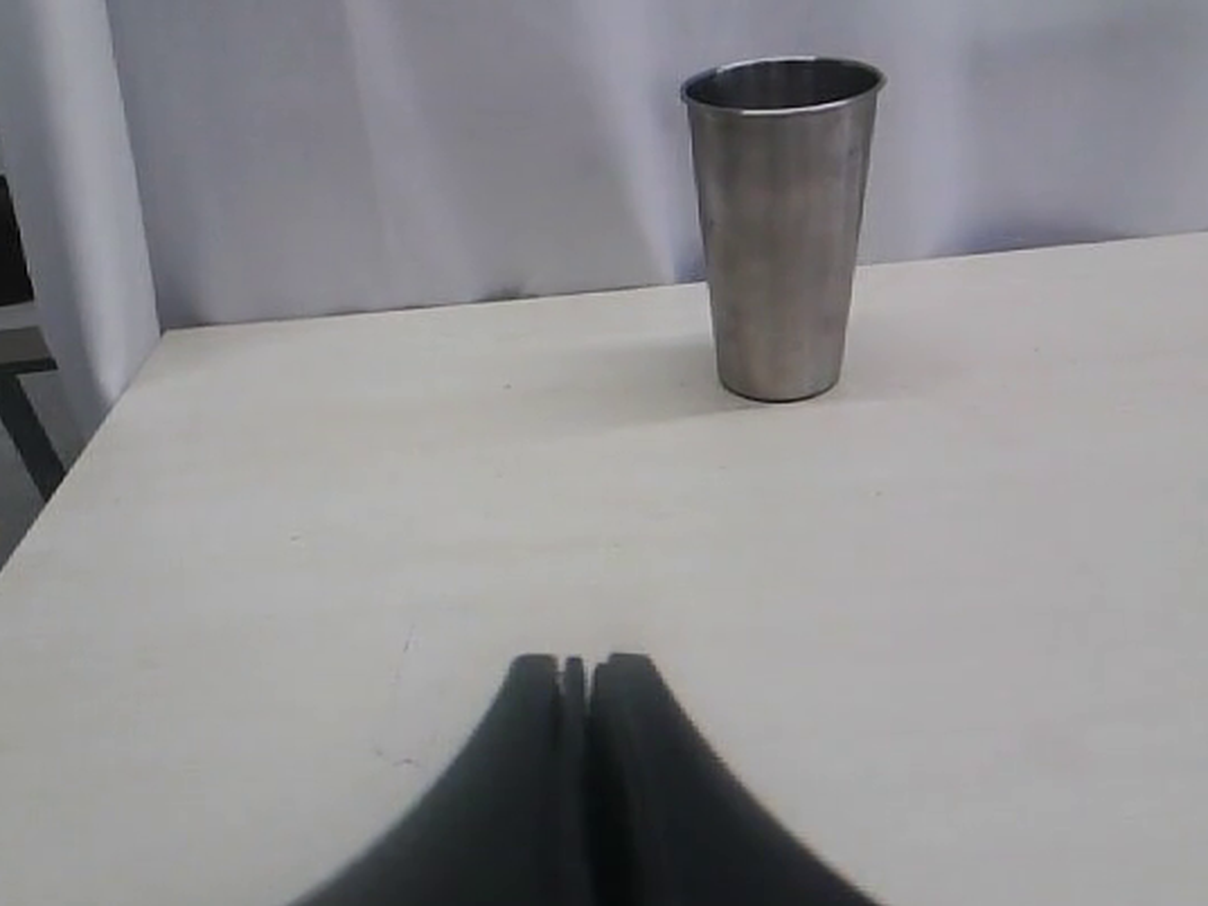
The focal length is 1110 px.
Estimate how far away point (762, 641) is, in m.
0.416
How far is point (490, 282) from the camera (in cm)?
70.4
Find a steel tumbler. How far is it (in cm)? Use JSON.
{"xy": [785, 226], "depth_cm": 50.7}
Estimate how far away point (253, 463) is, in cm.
57.0
